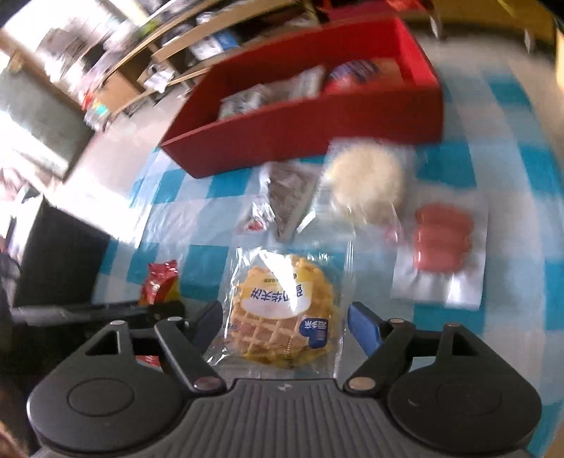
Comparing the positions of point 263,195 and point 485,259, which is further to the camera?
point 263,195

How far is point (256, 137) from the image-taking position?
0.754 feet

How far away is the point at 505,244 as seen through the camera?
0.144 meters

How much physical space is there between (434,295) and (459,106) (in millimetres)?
196

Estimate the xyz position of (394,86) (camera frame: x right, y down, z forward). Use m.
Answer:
(0.079, -0.114, 0.152)

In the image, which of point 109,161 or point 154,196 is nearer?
point 154,196

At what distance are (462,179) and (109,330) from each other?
0.244 metres

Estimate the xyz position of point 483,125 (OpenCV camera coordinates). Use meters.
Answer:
(0.191, -0.115, 0.179)

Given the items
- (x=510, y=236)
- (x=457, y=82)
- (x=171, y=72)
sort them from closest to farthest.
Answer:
(x=510, y=236) < (x=457, y=82) < (x=171, y=72)

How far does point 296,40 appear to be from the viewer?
0.270 metres

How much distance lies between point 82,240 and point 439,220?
0.493 metres

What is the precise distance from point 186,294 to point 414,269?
0.678ft

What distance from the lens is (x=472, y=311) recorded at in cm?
14.2

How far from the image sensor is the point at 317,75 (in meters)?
0.273

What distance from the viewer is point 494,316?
133 mm

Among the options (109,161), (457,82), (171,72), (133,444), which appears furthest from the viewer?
(109,161)

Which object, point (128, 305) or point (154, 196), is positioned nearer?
point (128, 305)

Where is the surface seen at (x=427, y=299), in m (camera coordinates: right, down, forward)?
(0.097, 0.037, 0.157)

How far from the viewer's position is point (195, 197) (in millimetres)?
294

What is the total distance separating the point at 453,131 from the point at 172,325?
0.261 m

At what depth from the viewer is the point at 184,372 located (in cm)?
5.9

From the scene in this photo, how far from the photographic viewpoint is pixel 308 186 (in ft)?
0.750

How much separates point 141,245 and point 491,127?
0.425 m
